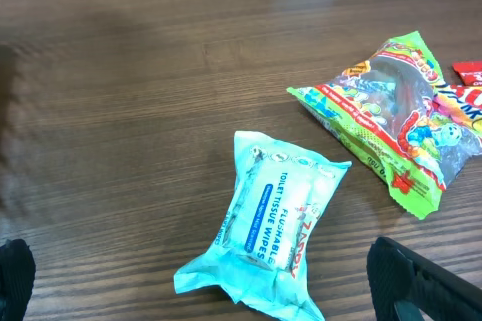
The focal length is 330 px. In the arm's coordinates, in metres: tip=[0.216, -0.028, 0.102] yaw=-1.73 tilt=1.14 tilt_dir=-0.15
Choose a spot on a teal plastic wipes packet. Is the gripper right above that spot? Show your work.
Teal plastic wipes packet: pixel (252, 262)
Spot straight below the gripper: below the picture
Gap right in the picture ≈ 0.026 m
Gap up in the picture ≈ 0.025 m
Picture right, in the arm's axes = (cos(yaw), sin(yaw)) = (cos(-1.73), sin(-1.73)) = (-0.159, -0.987)
Picture up, in the arm's axes = (-sin(yaw), cos(yaw)) = (0.987, -0.159)
Move = gap right × picture right + gap up × picture up = 0.026 × (-0.159, -0.987) + 0.025 × (0.987, -0.159) = (0.021, -0.030) m
Goal = tip + move = (0.216, -0.028) + (0.021, -0.030) = (0.237, -0.058) m
Length of the move = √(0.021² + (-0.030)²) = 0.037 m
Lined up (within 0.02 m)? 0.037 ≥ 0.02, so no
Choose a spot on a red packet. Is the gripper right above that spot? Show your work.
Red packet: pixel (476, 72)
Spot straight below the gripper: below the picture
Gap right in the picture ≈ 0.267 m
Gap up in the picture ≈ 0.219 m
Picture right, in the arm's axes = (cos(yaw), sin(yaw)) = (cos(-1.73), sin(-1.73)) = (-0.159, -0.987)
Picture up, in the arm's axes = (-sin(yaw), cos(yaw)) = (0.987, -0.159)
Move = gap right × picture right + gap up × picture up = 0.267 × (-0.159, -0.987) + 0.219 × (0.987, -0.159) = (0.174, -0.298) m
Goal = tip + move = (0.216, -0.028) + (0.174, -0.298) = (0.390, -0.326) m
Length of the move = √(0.174² + (-0.298)²) = 0.345 m
Lined up (within 0.02 m)? 0.345 ≥ 0.02, so no
